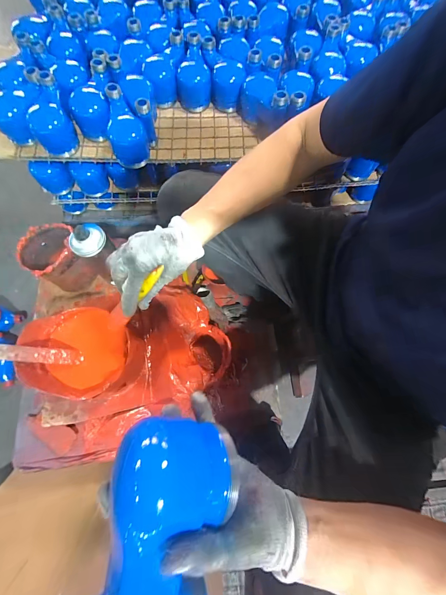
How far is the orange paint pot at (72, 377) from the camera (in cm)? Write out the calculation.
Endpoints: (16, 362), (144, 362)
Actual size ~ 24.0 cm
Size in pixels = 144 - 16 = 128 px
Focal length ~ 260 px
Depth = focal length * actual size / size in pixels = 260 * 24.0 / 128 = 48.8 cm
